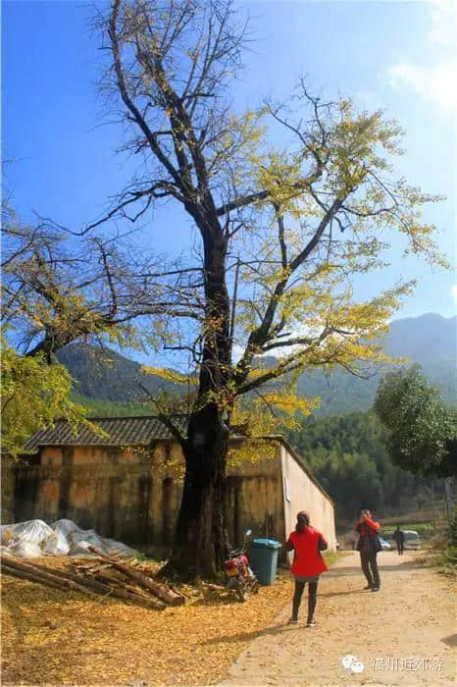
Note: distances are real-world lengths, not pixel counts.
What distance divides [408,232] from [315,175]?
8.04ft

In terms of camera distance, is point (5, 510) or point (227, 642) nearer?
point (227, 642)

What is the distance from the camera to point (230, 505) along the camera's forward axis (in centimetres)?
1858

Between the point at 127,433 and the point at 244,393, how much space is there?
1004cm

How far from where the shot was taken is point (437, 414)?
21.3 m

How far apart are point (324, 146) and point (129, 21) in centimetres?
503

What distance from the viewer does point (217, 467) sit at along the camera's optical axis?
485 inches

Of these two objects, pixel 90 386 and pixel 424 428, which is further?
pixel 424 428

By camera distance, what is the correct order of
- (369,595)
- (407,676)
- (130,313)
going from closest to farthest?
(407,676) → (130,313) → (369,595)

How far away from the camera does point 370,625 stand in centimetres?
788

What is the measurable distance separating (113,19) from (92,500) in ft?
48.0

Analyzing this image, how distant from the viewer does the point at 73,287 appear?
8.83 m

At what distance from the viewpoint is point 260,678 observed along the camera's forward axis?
5602 millimetres

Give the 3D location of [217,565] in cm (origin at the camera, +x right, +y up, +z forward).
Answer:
(-23, -463, 1197)

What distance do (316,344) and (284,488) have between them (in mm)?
7913

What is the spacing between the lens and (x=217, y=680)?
559cm

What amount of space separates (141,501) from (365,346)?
1066 centimetres

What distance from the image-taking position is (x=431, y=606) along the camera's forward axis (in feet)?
29.7

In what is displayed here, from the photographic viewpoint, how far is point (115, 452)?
66.0ft

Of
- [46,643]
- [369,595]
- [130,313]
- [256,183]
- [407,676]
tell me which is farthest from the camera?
[256,183]

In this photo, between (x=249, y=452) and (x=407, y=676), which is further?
(x=249, y=452)

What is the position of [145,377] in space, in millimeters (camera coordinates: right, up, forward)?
(-1810, -739, 12555)

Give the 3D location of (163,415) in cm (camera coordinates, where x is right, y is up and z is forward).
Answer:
(-135, -150, 1193)
